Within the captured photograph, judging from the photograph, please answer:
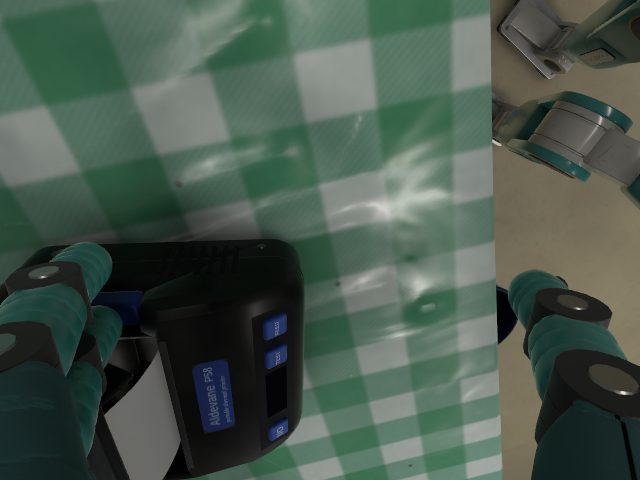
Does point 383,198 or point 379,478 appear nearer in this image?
point 383,198

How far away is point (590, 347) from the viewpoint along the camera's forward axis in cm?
8.4

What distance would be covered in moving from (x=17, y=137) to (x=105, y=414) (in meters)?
0.12

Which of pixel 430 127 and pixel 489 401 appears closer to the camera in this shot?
pixel 430 127

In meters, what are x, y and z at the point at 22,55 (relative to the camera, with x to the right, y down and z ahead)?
(-0.109, -0.067, 0.135)

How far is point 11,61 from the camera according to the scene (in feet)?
0.45

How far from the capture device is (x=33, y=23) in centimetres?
13.1

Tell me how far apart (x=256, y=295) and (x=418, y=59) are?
0.383 feet

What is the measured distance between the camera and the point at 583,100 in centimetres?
51.0

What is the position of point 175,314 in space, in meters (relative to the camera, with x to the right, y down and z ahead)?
(-0.053, 0.027, 0.135)

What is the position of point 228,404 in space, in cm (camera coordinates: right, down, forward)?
(-4.0, 7.3, 16.4)

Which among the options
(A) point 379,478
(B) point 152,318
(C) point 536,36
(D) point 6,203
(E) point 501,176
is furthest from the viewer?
(E) point 501,176

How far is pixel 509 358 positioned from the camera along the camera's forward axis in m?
1.44

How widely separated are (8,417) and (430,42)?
0.554 feet

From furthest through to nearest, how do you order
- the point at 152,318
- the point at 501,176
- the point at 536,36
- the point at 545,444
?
the point at 501,176 → the point at 536,36 → the point at 152,318 → the point at 545,444

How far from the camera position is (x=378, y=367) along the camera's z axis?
243 mm

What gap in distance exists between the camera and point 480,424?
0.954 feet

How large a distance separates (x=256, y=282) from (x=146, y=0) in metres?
0.11

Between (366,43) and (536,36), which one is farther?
(536,36)

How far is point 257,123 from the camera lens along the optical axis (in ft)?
0.52

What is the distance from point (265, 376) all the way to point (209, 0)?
0.15 m

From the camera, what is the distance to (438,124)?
0.17 meters

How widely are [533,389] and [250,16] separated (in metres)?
1.84
